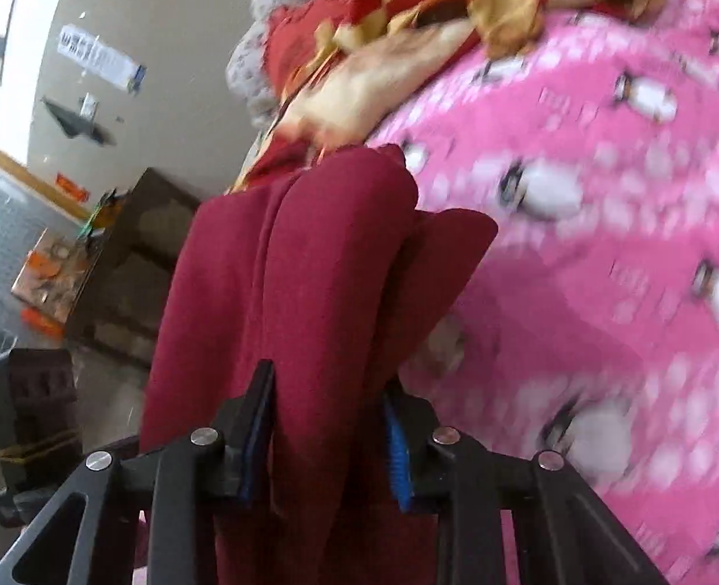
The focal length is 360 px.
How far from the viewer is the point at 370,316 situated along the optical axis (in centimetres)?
9.8

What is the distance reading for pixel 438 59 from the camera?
286 mm

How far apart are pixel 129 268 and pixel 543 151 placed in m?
2.679

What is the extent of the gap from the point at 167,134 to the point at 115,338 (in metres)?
1.367

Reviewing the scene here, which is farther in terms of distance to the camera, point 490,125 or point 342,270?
point 490,125

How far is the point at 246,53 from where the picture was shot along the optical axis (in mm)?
810

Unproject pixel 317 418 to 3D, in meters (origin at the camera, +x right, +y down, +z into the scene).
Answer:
(-0.011, 0.034, 0.091)

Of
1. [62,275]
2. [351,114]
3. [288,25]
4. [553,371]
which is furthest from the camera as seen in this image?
[62,275]

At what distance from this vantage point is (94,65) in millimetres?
1038

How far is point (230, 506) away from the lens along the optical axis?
63mm

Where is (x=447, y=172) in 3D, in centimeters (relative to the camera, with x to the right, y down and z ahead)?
(6.1, -8.1, 22.8)

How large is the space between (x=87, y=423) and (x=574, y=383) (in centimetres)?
263.4

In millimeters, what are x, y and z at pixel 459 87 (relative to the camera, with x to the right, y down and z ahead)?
(89, -171, 259)

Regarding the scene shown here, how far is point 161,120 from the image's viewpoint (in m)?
1.356

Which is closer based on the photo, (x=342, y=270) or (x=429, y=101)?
(x=342, y=270)

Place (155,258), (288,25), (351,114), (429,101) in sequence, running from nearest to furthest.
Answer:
(429,101)
(351,114)
(288,25)
(155,258)

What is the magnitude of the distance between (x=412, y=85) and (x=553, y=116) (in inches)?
6.11

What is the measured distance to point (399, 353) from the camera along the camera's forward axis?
0.103 m

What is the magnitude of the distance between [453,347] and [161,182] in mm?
1961

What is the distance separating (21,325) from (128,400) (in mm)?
934

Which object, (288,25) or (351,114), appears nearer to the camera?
(351,114)

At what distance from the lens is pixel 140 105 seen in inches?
49.99

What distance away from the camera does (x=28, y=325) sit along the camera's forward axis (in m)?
1.552
